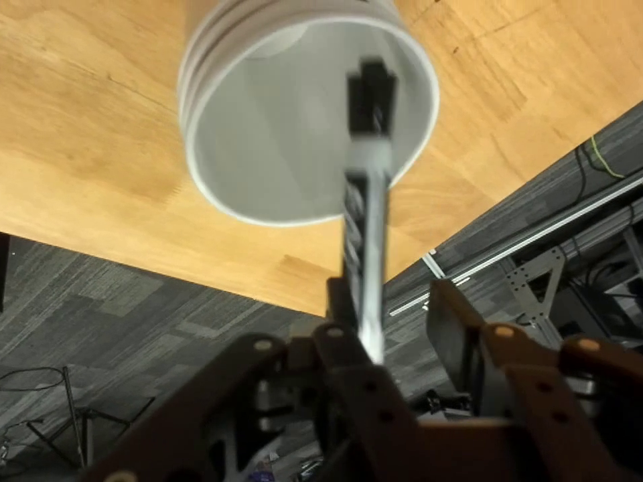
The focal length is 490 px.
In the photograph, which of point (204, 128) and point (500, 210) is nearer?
point (204, 128)

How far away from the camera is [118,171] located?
325 mm

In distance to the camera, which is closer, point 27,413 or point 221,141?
point 221,141

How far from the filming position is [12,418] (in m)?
2.422

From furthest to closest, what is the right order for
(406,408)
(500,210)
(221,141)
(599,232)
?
(599,232) → (500,210) → (221,141) → (406,408)

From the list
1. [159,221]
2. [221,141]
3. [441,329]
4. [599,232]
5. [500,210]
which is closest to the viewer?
[441,329]

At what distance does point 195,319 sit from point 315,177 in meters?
2.044

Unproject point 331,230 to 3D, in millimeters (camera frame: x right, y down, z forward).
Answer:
(9, -9, 442)

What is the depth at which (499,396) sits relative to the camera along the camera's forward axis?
0.106m

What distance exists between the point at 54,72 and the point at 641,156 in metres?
2.444

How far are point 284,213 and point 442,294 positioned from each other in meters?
0.078

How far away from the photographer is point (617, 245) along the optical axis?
8.759 feet

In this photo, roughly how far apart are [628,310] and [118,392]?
2.942 meters

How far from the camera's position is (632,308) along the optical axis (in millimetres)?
2998

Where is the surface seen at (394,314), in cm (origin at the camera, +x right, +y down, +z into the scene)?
(38.9, 39.4, 262.9)

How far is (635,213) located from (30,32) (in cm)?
264.5

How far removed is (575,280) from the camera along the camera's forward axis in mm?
2714

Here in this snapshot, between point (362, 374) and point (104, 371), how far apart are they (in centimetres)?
248.8

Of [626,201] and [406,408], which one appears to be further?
[626,201]

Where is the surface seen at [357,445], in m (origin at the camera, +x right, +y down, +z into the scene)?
(0.006, 0.034, 0.082)

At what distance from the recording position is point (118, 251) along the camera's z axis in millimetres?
386

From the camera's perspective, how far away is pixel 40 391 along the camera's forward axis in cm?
228.6

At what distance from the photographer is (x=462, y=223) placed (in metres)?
0.491
